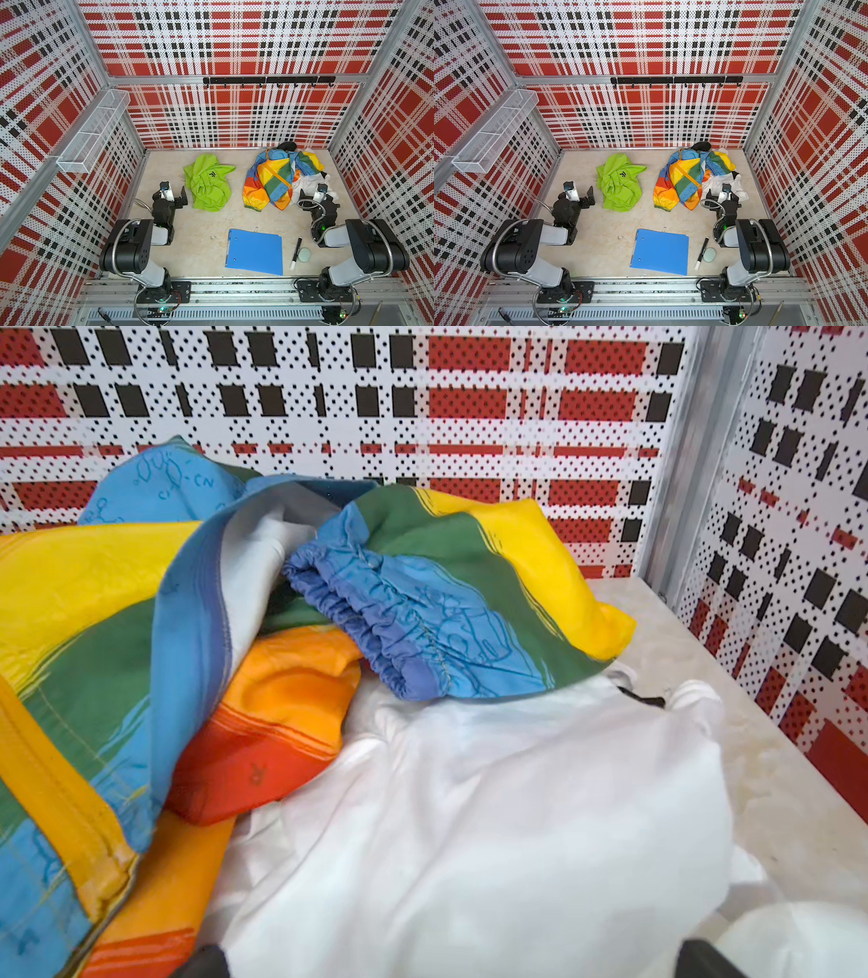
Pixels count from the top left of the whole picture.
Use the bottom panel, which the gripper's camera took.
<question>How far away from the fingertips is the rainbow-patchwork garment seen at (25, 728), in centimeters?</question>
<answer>16.3</answer>
